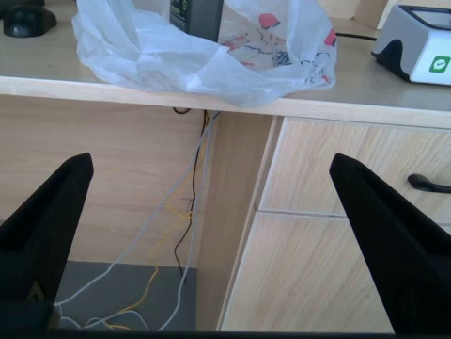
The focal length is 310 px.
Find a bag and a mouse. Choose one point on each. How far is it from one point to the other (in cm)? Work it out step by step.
Bag: at (265, 41), depth: about 39.8 cm
Mouse: at (29, 20), depth: about 40.0 cm
Offset in the image plane: about 31.0 cm
Depth offset = 40.0 - 39.8 = 0.2 cm
Distance = sqrt(offset in the image plane^2 + depth offset^2) = sqrt(31.0^2 + 0.2^2) = 31.0 cm
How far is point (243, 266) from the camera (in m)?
0.470
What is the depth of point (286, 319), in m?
0.560
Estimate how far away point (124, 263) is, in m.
1.202
